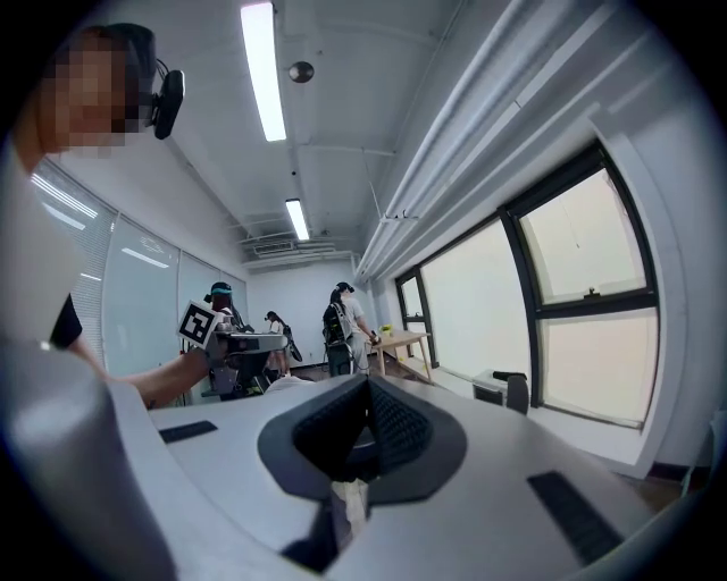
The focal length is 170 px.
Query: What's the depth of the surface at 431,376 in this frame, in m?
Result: Its depth is about 2.240 m.
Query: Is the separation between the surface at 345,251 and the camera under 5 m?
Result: yep
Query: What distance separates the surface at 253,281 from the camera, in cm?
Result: Roughly 386.2 cm.
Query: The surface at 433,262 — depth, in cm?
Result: Its depth is about 233.0 cm.
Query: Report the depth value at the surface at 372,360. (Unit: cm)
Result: The camera is 359.5 cm from the surface at 372,360.
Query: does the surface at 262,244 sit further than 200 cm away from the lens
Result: yep
